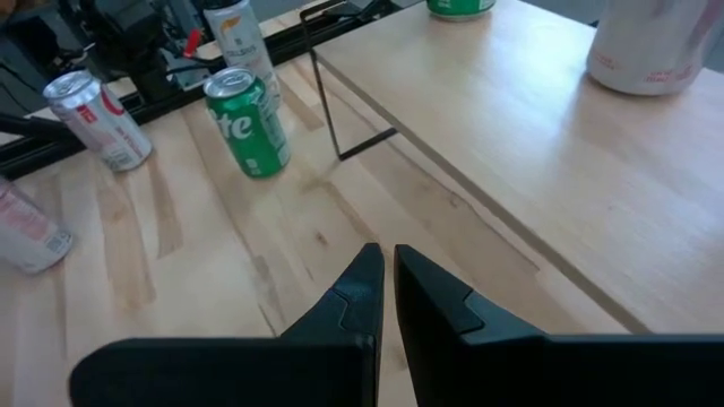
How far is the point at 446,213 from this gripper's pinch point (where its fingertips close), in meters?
0.285

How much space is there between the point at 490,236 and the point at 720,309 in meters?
0.206

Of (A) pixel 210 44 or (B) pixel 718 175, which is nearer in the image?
(B) pixel 718 175

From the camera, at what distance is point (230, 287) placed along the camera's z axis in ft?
1.193

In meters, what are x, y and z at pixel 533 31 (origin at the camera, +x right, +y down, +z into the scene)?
(0.149, -0.145, 0.313)

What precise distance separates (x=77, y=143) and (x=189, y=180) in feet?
0.740

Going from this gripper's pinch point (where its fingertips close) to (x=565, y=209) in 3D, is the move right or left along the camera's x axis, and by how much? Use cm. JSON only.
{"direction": "right", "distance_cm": 10.0}

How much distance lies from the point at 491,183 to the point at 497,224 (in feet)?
0.539

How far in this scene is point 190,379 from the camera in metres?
0.034

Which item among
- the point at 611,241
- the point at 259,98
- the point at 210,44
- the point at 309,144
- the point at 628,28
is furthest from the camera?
the point at 210,44

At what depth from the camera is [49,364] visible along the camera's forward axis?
13.32 inches

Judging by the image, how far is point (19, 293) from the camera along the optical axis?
0.396 meters

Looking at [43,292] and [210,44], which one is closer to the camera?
[43,292]

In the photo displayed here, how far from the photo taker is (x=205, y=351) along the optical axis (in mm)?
34

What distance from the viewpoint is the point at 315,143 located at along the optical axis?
48.6 cm

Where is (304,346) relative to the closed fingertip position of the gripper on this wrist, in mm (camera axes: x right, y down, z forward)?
(-16, -4, -74)

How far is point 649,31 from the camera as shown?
210 millimetres

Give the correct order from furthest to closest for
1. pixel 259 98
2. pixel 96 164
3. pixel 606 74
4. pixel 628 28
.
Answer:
1. pixel 96 164
2. pixel 259 98
3. pixel 606 74
4. pixel 628 28

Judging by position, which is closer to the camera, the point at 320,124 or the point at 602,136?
the point at 602,136

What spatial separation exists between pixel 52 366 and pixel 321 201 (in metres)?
0.297

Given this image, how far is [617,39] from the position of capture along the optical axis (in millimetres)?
227

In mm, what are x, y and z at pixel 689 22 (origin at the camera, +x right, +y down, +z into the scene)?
(181, -97, 199)

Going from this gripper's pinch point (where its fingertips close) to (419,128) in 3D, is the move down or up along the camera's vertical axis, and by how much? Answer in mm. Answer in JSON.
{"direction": "up", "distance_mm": 68}

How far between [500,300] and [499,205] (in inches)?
5.72

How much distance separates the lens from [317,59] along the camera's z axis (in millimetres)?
349

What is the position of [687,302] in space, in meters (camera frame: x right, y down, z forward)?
(0.142, 0.045, 0.158)

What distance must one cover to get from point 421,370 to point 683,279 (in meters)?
0.159
